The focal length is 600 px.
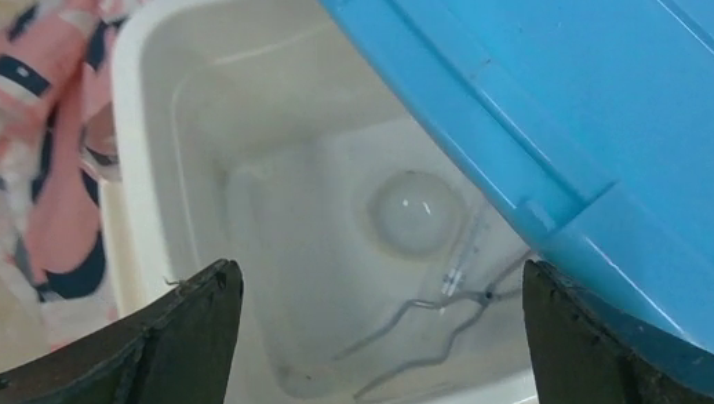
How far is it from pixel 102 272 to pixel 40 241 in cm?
5.0

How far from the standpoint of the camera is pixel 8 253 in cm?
41.2

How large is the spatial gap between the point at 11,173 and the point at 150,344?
38.1 centimetres

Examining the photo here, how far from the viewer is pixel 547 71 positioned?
0.144 metres

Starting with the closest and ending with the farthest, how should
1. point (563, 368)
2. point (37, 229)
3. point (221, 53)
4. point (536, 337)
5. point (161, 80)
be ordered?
point (563, 368) → point (536, 337) → point (161, 80) → point (221, 53) → point (37, 229)

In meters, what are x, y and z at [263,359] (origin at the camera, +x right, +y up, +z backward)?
(-0.063, -0.108, -0.411)

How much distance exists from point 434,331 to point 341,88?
0.599ft

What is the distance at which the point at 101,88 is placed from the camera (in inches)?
14.81

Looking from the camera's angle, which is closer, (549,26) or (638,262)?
(638,262)

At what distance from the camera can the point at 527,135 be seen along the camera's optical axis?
0.135m

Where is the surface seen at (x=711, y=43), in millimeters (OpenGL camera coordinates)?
(91, 40, -147)

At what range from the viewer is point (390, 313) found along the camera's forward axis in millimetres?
426

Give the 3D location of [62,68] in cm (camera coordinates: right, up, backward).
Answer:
(-19.0, 8.7, -39.0)

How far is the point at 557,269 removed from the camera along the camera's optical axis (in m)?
0.133

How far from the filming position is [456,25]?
0.142 m

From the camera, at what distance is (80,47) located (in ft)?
1.326

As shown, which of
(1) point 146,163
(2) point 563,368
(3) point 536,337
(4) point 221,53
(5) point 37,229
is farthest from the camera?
(5) point 37,229

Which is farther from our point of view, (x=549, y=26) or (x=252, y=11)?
(x=252, y=11)

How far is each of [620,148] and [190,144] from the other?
271mm

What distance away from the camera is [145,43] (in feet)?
0.932

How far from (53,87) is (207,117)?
0.102 metres
